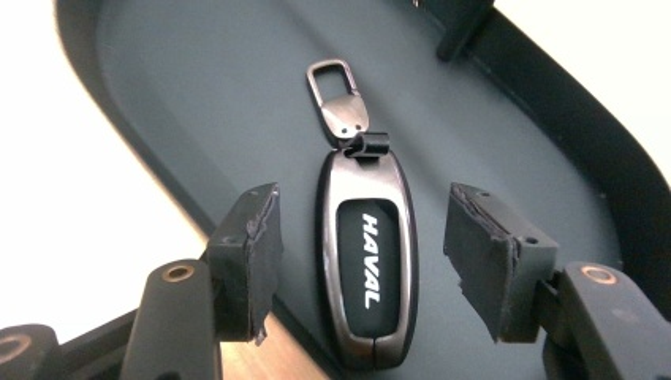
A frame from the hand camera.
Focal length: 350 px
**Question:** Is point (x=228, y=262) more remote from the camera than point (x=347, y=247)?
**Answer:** no

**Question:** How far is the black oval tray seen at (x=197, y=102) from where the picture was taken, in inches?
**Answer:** 6.4 inches

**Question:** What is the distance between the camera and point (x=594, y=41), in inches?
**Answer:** 7.3 inches

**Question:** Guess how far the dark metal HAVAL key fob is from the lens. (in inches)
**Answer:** 5.4 inches

